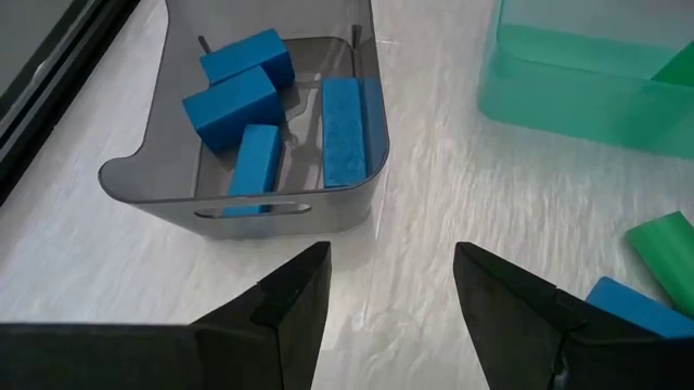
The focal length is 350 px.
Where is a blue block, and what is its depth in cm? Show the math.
Location: (242, 102)
Edges: (195, 129), (275, 90)
Span in pixels = √((275 - 195)² + (129 - 90)²) = 89 px
Physical span ≈ 5.9 cm
Depth = focal length · physical span / span in pixels = 350 · 5.9 / 89 = 23.2 cm
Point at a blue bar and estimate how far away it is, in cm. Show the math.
Location: (341, 99)
Edges: (323, 133), (363, 132)
Span in pixels = √((363 - 323)² + (133 - 132)²) = 40 px
Physical span ≈ 2.7 cm
Depth = focal length · physical span / span in pixels = 350 · 2.7 / 40 = 23.6 cm
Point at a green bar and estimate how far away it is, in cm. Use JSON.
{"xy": [662, 238], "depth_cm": 20.4}
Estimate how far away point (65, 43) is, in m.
0.292
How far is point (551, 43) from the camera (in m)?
0.297
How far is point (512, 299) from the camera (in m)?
0.070
